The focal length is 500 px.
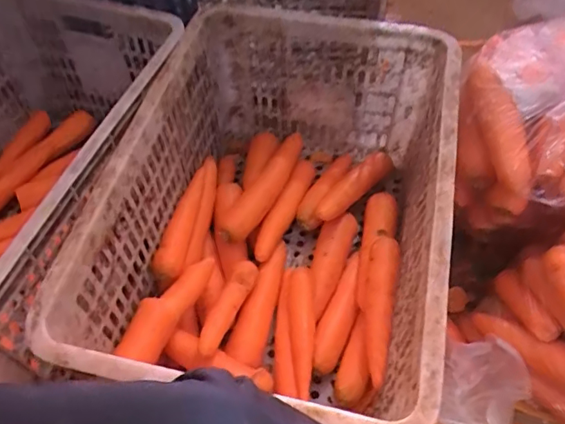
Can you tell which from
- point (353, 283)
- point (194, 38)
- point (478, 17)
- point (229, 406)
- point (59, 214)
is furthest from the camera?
point (478, 17)

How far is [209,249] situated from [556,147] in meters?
0.459

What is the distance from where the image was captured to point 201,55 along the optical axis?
63.5cm

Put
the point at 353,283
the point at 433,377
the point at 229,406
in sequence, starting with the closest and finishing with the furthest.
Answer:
the point at 229,406, the point at 433,377, the point at 353,283

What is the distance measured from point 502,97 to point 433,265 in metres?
0.232

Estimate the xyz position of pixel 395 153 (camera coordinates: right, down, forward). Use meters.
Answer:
(0.182, -0.094, 0.808)

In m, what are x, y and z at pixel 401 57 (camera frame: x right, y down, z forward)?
(0.160, -0.208, 0.672)

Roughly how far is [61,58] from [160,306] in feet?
1.350

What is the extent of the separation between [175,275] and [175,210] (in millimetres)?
91

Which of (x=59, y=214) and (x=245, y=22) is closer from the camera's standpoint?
(x=59, y=214)

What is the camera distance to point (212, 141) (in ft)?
2.574

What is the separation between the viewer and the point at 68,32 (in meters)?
0.758

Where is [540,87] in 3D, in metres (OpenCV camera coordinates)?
(0.293, -0.141, 0.570)

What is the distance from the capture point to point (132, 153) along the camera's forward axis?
53.8cm

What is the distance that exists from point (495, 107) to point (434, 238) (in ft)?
0.631

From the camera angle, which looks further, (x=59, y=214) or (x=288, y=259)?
(x=288, y=259)

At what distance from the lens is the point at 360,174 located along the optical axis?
74.7 centimetres

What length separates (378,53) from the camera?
0.676 m

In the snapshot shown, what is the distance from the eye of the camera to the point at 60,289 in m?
0.456

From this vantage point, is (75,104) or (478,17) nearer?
(75,104)

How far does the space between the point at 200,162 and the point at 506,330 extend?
1.520 feet

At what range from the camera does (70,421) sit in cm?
26.6

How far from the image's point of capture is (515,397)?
0.605 metres
